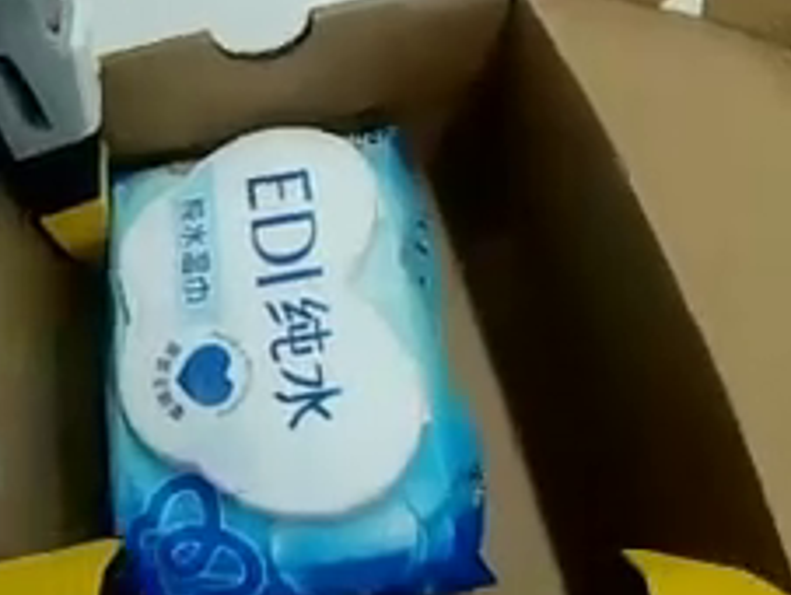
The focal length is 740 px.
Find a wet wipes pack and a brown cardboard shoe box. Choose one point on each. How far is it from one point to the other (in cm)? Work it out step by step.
Wet wipes pack: at (288, 432), depth ≈ 16.3 cm
Brown cardboard shoe box: at (757, 337), depth ≈ 14.9 cm
Gap across the image ≈ 10.8 cm
Depth gap = 16.3 - 14.9 = 1.4 cm
Straight-line distance = sqrt(gap across the image^2 + depth gap^2) = sqrt(10.8^2 + 1.4^2) = 10.9 cm
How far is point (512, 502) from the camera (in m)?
0.210
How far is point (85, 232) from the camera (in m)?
0.202
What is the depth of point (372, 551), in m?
0.157
